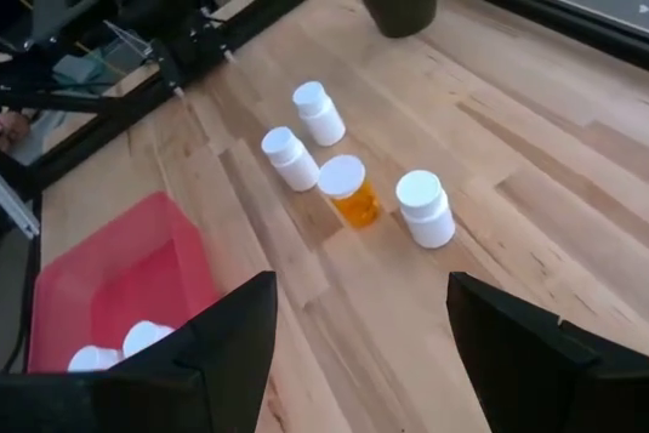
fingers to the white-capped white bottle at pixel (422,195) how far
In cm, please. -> Around 21.1 cm.
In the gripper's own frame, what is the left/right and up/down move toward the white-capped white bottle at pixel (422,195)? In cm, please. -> Right: 6.0 cm, down: 3.6 cm.
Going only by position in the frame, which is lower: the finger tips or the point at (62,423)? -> The point at (62,423).
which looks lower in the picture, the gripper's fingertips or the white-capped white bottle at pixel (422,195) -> The gripper's fingertips.
